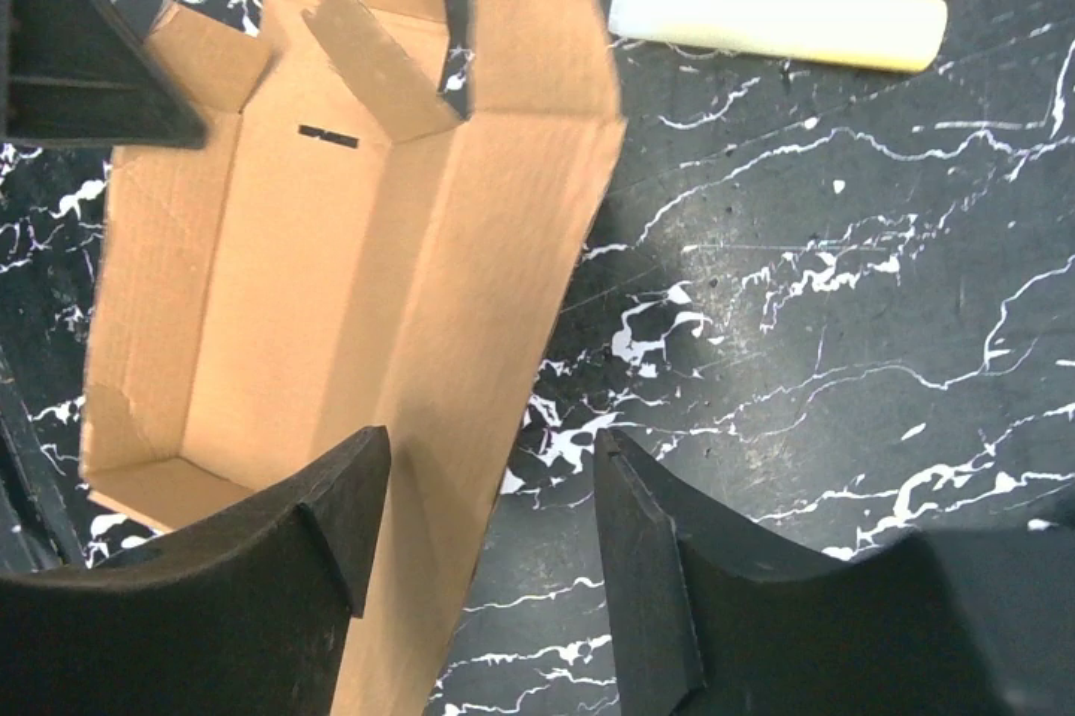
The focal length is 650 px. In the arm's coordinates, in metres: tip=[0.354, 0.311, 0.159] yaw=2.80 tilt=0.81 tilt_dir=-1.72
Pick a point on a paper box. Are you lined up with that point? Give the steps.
Paper box: pixel (341, 257)
Where the gripper would land if it went straight down: (486, 441)
Offset right in the image ≈ -0.102 m
Offset up in the image ≈ 0.056 m
Image right, in the arm's axes = (cos(yaw), sin(yaw)) = (cos(2.80), sin(2.80)) = (-0.942, 0.335)
Image up, in the arm's axes = (-sin(yaw), cos(yaw)) = (-0.335, -0.942)
Move = offset right × image right + offset up × image up = -0.102 × (-0.942, 0.335) + 0.056 × (-0.335, -0.942) = (0.077, -0.087) m
Target = tip + move = (0.354, 0.311) + (0.077, -0.087) = (0.431, 0.224) m
Length of the move = √(0.077² + (-0.087)²) = 0.116 m
Lined up (within 0.02 m)? 0.116 ≥ 0.02, so no
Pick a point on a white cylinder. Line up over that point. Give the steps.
White cylinder: pixel (865, 33)
Where the gripper would land if it went straight down: (486, 441)
Offset right in the image ≈ 0.112 m
Offset up in the image ≈ 0.129 m
Image right, in the arm's axes = (cos(yaw), sin(yaw)) = (cos(2.80), sin(2.80)) = (-0.942, 0.335)
Image up, in the arm's axes = (-sin(yaw), cos(yaw)) = (-0.335, -0.942)
Move = offset right × image right + offset up × image up = 0.112 × (-0.942, 0.335) + 0.129 × (-0.335, -0.942) = (-0.149, -0.084) m
Target = tip + move = (0.354, 0.311) + (-0.149, -0.084) = (0.205, 0.227) m
Length of the move = √((-0.149)² + (-0.084)²) = 0.171 m
Already lined up (within 0.02 m)? 0.171 ≥ 0.02, so no
